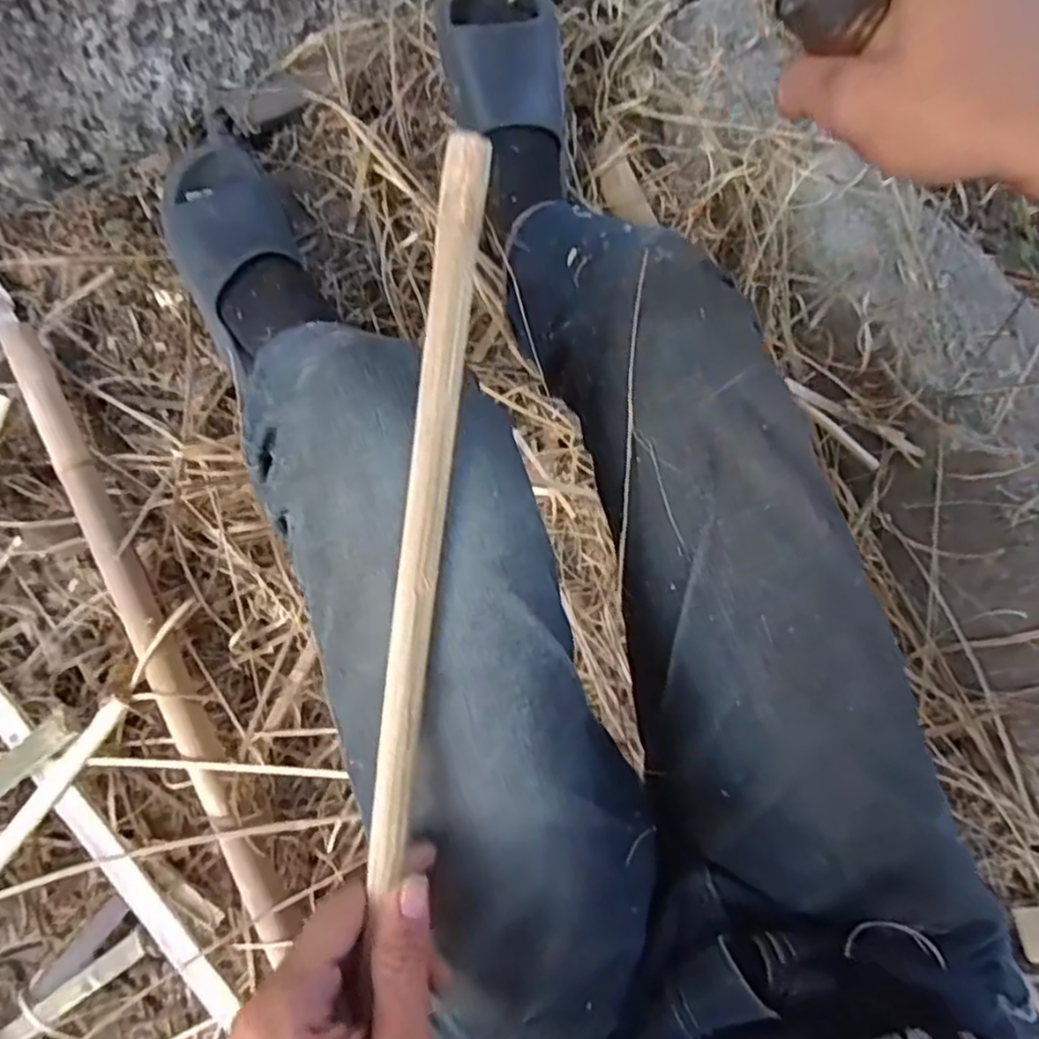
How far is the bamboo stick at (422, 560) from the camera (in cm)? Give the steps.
Edge pixels: (468, 134), (377, 901)
True size ≈ 30.0 cm
Size in the image = sqrt((468 - 377)^2 + (901 - 134)^2) = 772 px
Focal length ≈ 700 px
Distance from the camera = focal length * true size / size in the image = 700 * 30.0 / 772 = 27.2 cm
